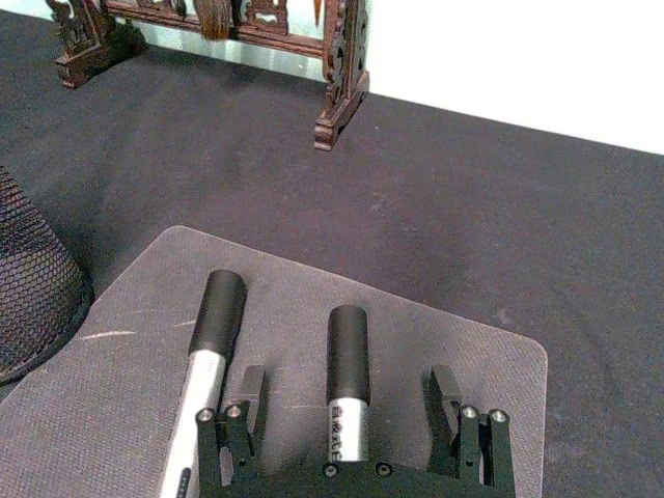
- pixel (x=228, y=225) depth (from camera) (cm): 26.0
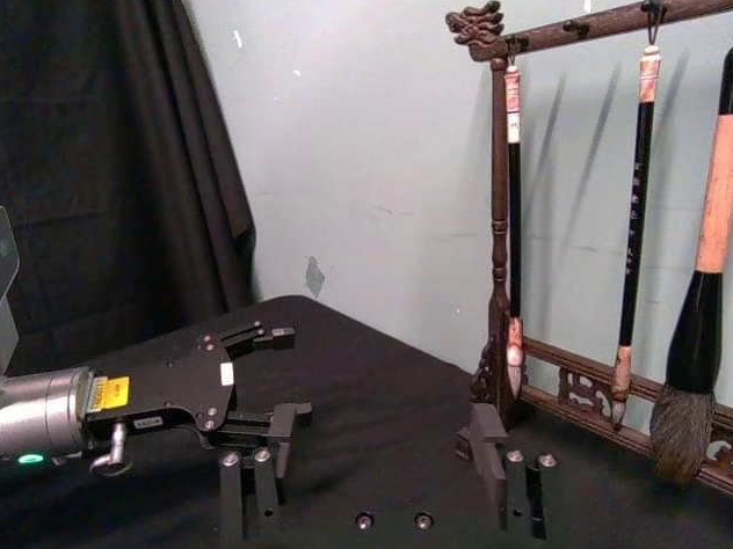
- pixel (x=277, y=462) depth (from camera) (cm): 13.8
